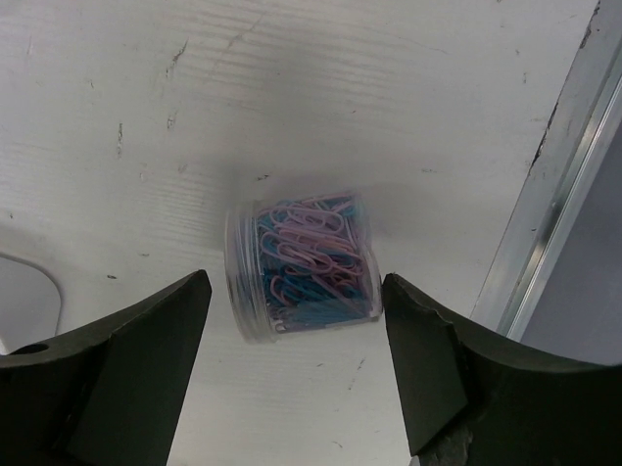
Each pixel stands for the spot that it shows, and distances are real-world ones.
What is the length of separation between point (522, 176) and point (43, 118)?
218 mm

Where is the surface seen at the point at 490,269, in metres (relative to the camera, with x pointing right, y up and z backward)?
(0.096, -0.020, -0.204)

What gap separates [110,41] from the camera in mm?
152

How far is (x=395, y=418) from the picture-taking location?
0.24 meters

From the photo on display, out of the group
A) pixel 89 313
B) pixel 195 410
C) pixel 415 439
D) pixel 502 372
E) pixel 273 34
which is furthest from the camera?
pixel 195 410

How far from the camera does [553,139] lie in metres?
0.18

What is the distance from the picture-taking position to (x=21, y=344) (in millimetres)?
199

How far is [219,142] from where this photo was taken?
17.0 centimetres

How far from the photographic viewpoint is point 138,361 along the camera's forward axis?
9.0cm

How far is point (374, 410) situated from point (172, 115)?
0.665ft

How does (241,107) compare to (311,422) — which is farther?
(311,422)

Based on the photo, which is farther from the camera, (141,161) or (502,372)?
(141,161)

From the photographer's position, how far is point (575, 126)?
18.4 cm

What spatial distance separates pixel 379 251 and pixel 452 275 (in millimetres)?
43

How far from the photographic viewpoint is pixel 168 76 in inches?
6.24

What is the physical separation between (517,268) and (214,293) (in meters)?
0.17

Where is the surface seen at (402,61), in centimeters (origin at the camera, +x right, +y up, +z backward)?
(3.9, 7.3, -16.2)

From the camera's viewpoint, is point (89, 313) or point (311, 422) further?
point (311, 422)

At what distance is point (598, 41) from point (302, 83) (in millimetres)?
132

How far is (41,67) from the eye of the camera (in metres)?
0.15

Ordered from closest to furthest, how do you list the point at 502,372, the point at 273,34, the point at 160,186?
the point at 502,372
the point at 273,34
the point at 160,186

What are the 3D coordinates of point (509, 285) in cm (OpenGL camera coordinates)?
(11.3, -3.0, -21.7)

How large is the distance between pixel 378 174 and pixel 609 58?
0.386 ft
